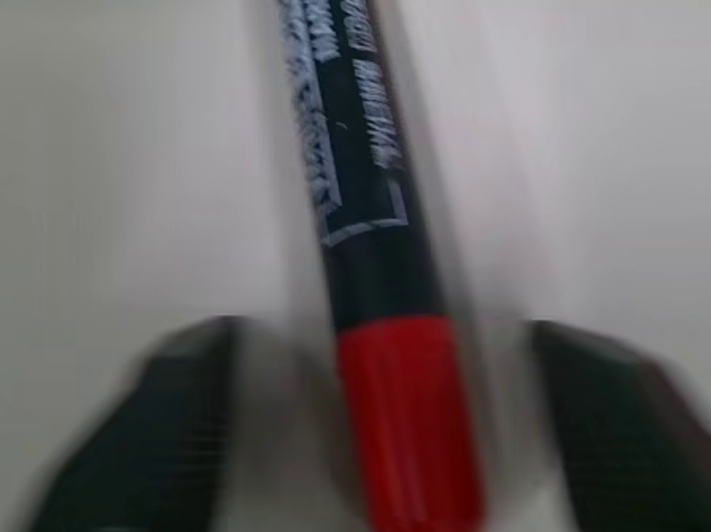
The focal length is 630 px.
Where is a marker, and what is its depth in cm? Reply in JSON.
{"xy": [398, 366], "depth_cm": 9.0}
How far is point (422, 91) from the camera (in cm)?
11.4
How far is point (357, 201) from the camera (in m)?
0.097
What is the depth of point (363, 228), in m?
0.096
